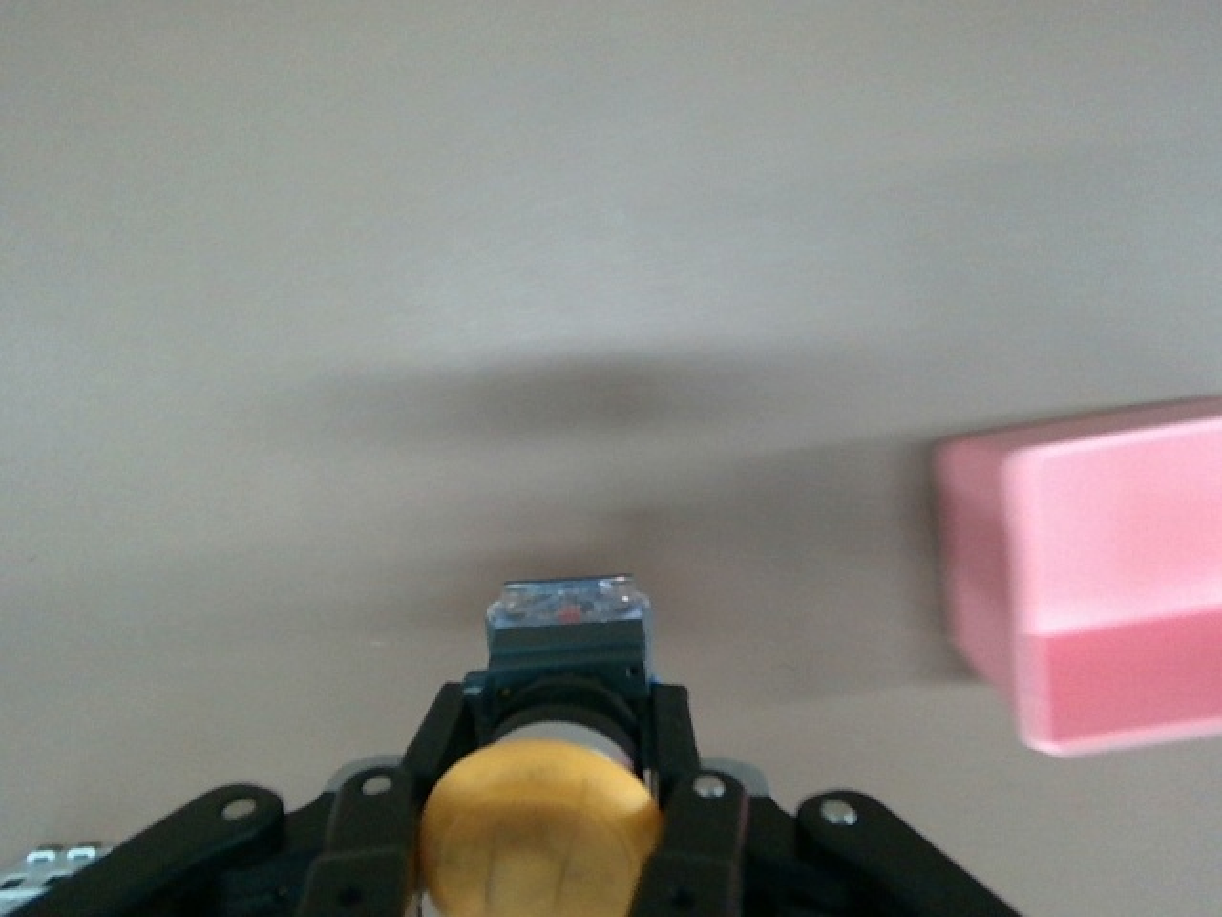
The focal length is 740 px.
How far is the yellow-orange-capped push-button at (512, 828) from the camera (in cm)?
11.2
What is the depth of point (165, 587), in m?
0.310
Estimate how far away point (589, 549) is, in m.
0.313
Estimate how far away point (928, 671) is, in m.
0.326
